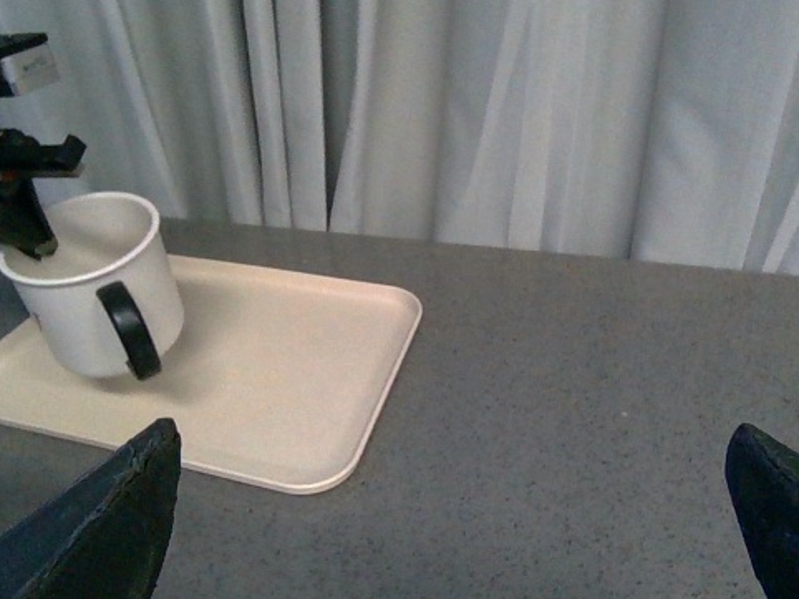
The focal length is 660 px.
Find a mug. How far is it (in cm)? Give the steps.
Pixel: (103, 301)
Opposite edges: (42, 328), (164, 251)
Apparent span = √((164 - 42)² + (328 - 251)²) = 144 px
Physical span ≈ 8.7 cm
Depth = focal length × physical span / apparent span = 660 × 8.7 / 144 = 39.9 cm
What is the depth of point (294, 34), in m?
0.56
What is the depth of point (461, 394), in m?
0.47
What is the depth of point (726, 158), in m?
0.53
